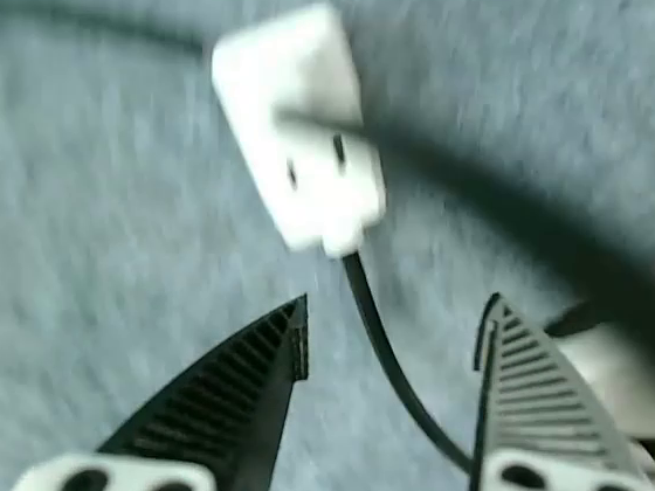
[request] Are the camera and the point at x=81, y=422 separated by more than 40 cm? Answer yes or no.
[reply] No
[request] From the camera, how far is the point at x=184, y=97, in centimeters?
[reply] 13.9 cm
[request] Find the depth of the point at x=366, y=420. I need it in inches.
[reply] 7.5 in
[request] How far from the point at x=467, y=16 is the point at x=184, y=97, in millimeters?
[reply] 75 mm
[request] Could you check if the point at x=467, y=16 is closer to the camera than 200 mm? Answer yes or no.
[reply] Yes
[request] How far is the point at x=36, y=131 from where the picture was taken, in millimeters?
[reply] 145 mm
